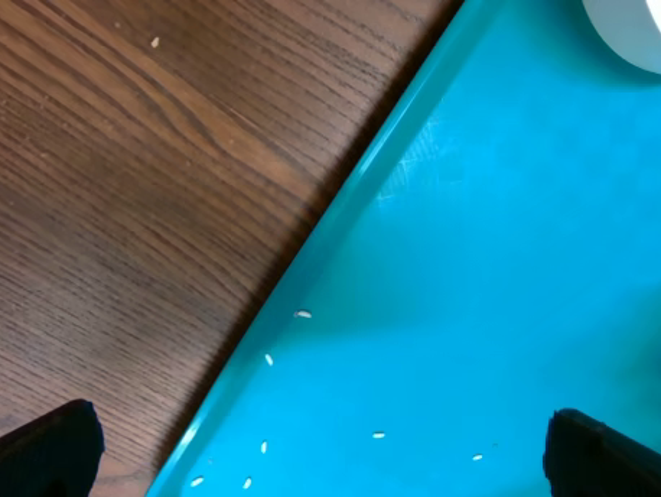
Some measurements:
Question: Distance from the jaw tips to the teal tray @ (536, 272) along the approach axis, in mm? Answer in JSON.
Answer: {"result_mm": 118}

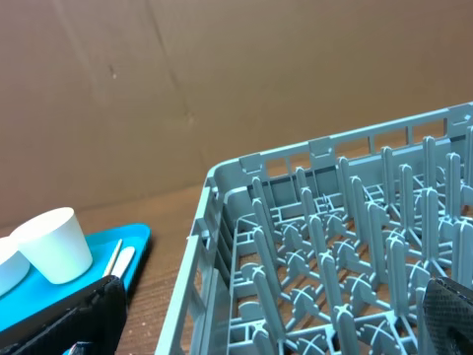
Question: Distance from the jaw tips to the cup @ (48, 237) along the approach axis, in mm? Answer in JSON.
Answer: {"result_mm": 252}

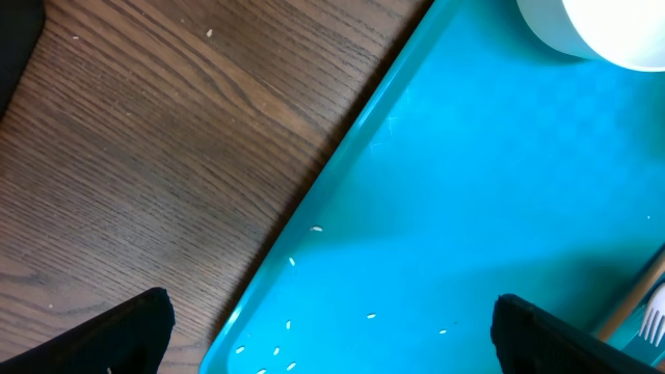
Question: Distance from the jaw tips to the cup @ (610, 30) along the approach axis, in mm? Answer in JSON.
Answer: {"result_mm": 126}

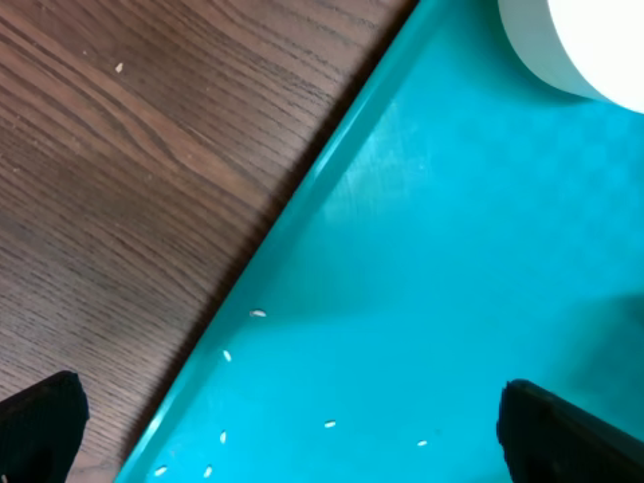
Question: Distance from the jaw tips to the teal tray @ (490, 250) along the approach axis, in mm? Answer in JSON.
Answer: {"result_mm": 120}

